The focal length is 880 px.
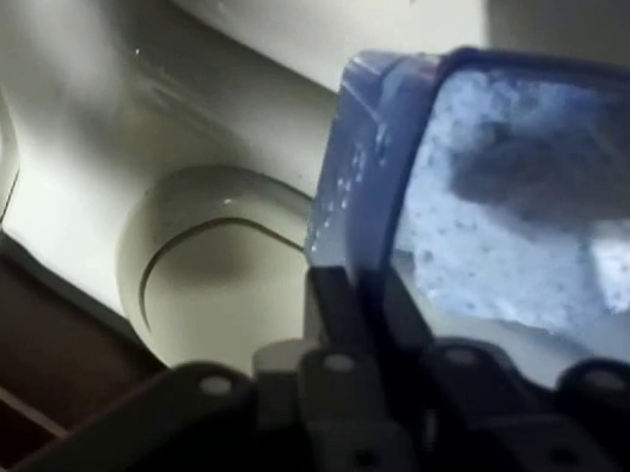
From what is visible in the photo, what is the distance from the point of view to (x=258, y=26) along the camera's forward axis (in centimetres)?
25.3

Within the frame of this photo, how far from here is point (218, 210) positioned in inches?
11.48

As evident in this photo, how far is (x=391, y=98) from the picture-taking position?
0.163m

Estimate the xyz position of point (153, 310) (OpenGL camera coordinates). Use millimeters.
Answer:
(-63, -29, -337)

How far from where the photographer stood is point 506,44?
238 mm

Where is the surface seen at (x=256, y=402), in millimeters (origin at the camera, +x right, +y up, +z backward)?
(-8, -23, -121)

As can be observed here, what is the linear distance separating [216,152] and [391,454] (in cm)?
19.7

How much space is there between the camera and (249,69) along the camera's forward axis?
26.5cm

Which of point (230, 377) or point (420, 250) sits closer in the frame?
point (230, 377)

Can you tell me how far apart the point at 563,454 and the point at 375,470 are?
22 millimetres

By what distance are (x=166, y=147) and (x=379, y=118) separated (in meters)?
0.141

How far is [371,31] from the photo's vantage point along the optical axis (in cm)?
24.5

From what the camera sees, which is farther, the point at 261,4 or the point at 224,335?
the point at 224,335

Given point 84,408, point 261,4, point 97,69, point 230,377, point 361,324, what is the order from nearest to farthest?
point 230,377, point 361,324, point 261,4, point 97,69, point 84,408

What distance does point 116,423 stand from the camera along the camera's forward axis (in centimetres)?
11.0

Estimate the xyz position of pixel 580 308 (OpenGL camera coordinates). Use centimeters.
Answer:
(4.6, -1.3, -16.2)

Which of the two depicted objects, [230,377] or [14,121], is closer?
[230,377]

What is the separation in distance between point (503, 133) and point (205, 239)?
162mm

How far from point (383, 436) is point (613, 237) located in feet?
0.243

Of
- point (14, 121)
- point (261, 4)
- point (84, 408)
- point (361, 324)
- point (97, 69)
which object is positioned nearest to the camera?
point (361, 324)

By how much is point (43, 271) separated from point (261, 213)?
13.2 cm

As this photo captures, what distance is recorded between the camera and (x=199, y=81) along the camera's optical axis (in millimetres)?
271

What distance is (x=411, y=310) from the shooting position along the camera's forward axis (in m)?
0.152
